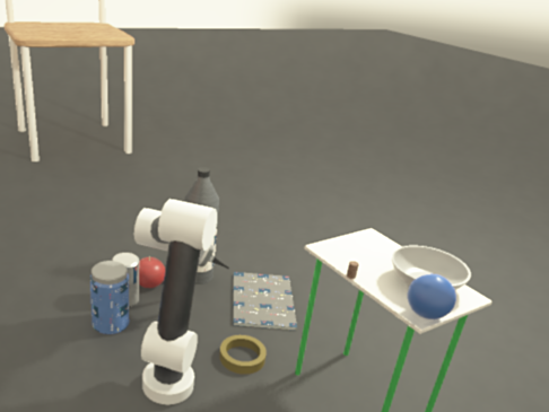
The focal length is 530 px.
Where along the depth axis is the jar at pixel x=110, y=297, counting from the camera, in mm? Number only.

1122

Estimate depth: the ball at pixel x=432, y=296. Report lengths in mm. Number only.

824

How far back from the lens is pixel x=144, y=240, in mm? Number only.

1092

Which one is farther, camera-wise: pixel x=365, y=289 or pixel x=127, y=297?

pixel x=127, y=297

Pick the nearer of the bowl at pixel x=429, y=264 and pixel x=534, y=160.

bowl at pixel x=429, y=264

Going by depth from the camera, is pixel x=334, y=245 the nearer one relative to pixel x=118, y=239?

Yes

